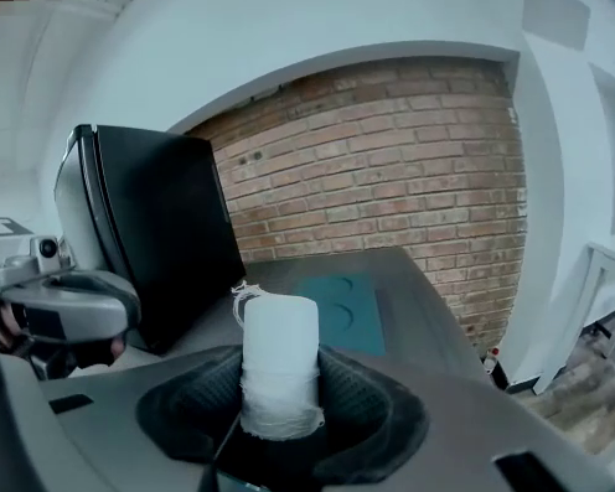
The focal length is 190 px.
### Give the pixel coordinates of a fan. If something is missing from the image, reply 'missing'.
missing

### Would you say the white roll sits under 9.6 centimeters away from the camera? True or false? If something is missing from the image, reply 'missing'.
true

